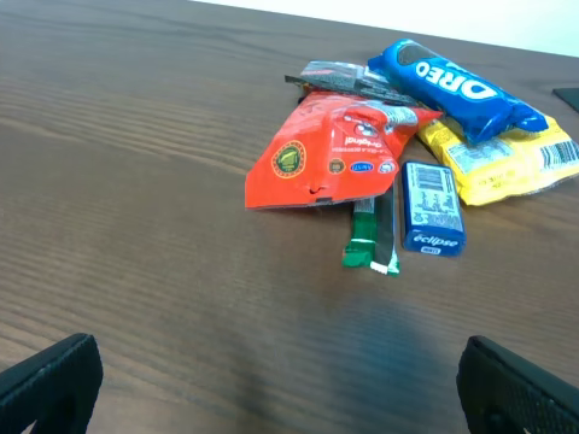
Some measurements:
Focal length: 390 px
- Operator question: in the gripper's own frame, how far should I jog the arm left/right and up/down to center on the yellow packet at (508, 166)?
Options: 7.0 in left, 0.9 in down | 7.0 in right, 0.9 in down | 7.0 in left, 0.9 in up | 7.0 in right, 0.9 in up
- 7.0 in right, 0.9 in down
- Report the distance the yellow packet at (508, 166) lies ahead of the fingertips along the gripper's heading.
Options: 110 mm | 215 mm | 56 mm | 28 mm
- 215 mm
